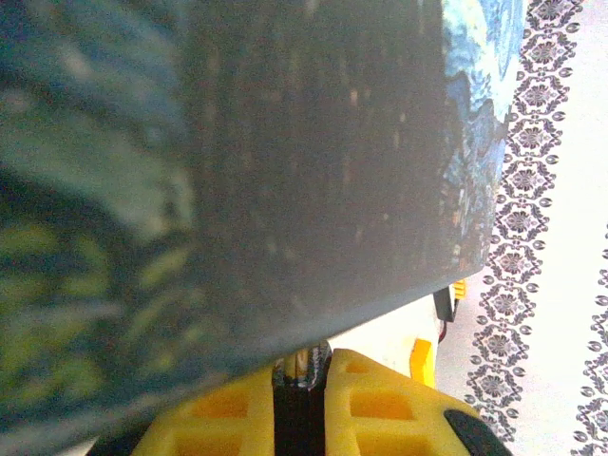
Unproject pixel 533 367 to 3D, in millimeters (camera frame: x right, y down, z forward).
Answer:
(323, 186, 507)

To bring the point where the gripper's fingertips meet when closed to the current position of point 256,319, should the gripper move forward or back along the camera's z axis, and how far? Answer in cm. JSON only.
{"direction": "back", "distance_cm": 3.9}

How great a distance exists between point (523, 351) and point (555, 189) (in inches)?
8.97

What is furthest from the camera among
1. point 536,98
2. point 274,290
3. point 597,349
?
point 536,98

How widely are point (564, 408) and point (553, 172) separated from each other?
1.030 feet

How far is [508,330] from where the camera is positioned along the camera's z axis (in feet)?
1.72

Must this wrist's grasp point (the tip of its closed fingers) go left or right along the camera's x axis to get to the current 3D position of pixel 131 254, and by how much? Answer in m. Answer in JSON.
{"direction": "left", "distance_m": 0.020}

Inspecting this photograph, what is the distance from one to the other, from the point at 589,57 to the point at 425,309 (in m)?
0.41

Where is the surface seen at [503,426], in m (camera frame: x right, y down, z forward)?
(0.290, 0.274, 0.520)

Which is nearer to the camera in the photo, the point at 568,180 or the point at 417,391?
the point at 417,391

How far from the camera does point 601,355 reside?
469mm

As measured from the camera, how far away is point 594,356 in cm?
47.3

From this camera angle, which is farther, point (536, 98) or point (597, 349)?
point (536, 98)

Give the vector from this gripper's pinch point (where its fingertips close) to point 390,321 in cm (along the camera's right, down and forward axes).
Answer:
(7.5, 4.0, 21.1)

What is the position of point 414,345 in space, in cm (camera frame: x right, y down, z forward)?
(12.1, 11.8, 38.6)

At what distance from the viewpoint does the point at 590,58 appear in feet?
1.62

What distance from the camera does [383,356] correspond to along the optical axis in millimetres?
300

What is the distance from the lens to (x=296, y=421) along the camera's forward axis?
70 millimetres

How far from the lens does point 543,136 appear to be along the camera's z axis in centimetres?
51.6

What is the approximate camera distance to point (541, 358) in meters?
0.50

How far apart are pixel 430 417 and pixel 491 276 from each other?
54.5 cm

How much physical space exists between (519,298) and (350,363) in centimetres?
53.5

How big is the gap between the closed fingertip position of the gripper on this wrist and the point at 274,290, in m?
0.04

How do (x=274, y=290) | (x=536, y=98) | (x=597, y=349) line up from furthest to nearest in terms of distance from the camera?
1. (x=536, y=98)
2. (x=597, y=349)
3. (x=274, y=290)

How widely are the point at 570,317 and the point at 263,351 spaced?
57.3cm

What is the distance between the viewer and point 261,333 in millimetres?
57

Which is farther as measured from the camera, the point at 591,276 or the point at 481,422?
the point at 591,276
